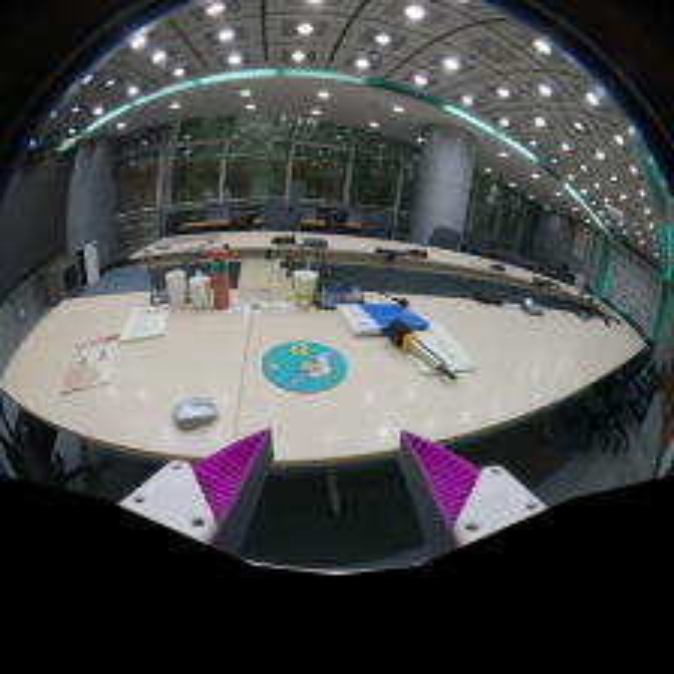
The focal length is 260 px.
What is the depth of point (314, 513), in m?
1.022
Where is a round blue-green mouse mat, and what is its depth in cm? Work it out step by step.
Position in the image: (305, 368)
Endpoints: (263, 367), (344, 367)
Span in pixels = 344 - 263 = 81 px
Actual span ≈ 21.2 cm
Depth = focal length · actual span / span in pixels = 260 · 21.2 / 81 = 68.0 cm
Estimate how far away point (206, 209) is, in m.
4.389
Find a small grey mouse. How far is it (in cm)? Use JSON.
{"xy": [197, 413], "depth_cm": 45.1}
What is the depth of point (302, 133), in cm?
417.3
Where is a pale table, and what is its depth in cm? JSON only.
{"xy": [362, 407], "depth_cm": 57.2}
